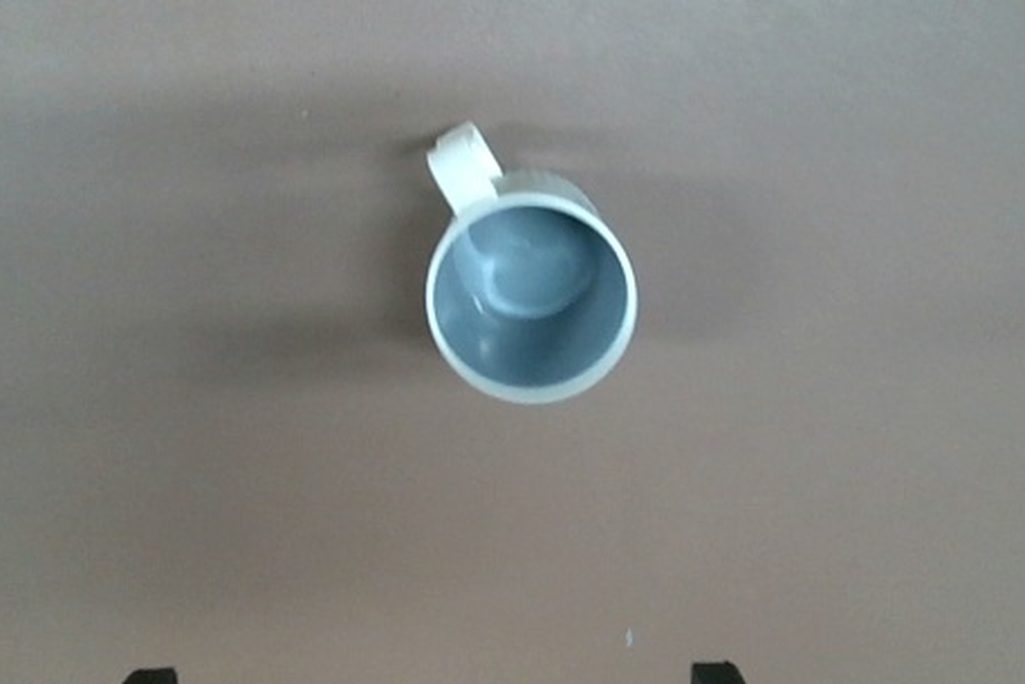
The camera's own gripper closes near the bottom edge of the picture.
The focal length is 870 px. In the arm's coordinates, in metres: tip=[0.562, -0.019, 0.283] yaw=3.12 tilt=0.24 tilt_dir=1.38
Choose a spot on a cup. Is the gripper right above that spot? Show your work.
Cup: at (528, 279)
Going straight down, the gripper lands at: (490, 284)
Offset right in the picture ≈ 0.018 m
Offset up in the picture ≈ 0.002 m
Picture right, in the arm's axes = (cos(yaw), sin(yaw)) = (cos(3.12), sin(3.12)) = (-1.000, 0.022)
Picture up, in the arm's axes = (-sin(yaw), cos(yaw)) = (-0.022, -1.000)
Move = offset right · picture right + offset up · picture up = 0.018 · (-1.000, 0.022) + 0.002 · (-0.022, -1.000) = (-0.018, -0.002) m
Goal = tip + move = (0.562, -0.019) + (-0.018, -0.002) = (0.544, -0.021) m
Distance to move = √((-0.018)² + (-0.002)²) = 0.018 m
Lined up (within 0.02 m)? 0.018 < 0.02, so yes
